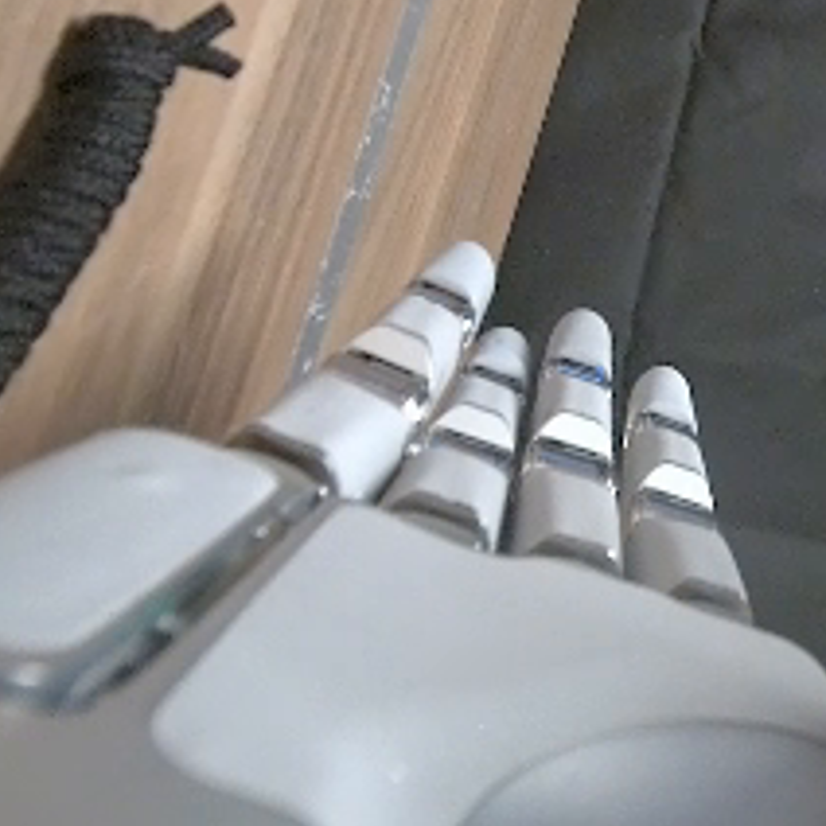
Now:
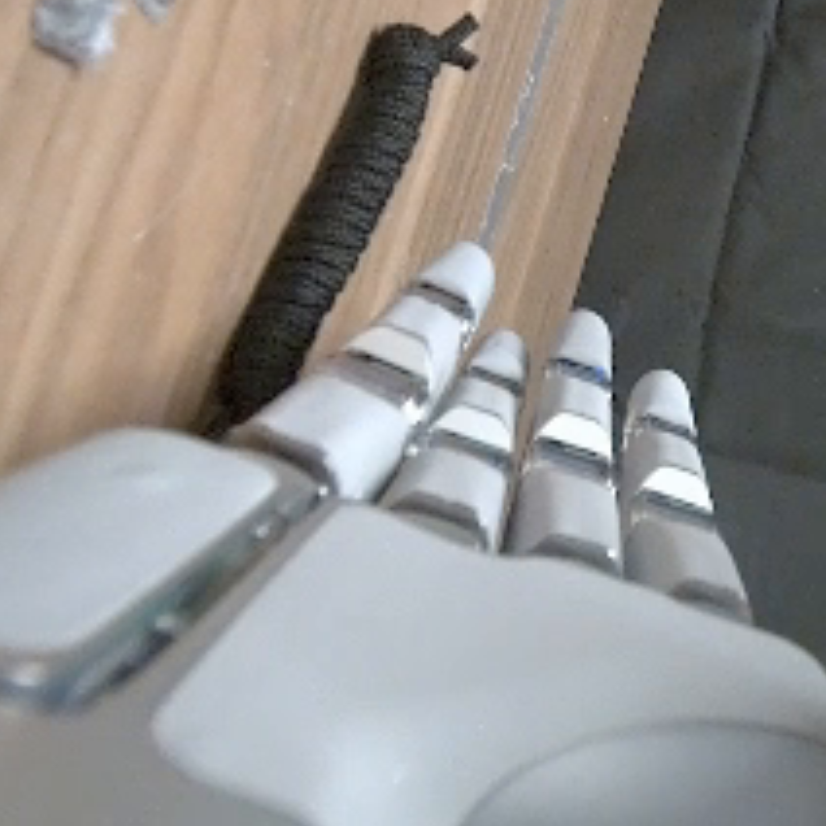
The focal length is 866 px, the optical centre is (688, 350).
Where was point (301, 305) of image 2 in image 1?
out of view
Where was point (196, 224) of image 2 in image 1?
out of view
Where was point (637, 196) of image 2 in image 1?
[550, 216]
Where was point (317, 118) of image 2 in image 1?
out of view
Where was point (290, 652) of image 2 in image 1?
on the gripper
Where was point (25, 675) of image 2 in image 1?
on the gripper
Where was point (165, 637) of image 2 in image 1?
on the gripper
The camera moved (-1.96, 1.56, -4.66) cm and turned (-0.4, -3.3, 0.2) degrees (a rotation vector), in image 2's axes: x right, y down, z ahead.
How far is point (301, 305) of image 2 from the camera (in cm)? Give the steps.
In image 1: out of view, so can't triangulate
Depth: about 16.6 cm
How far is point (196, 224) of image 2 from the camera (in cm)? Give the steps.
In image 1: out of view, so can't triangulate
Depth: about 14.1 cm
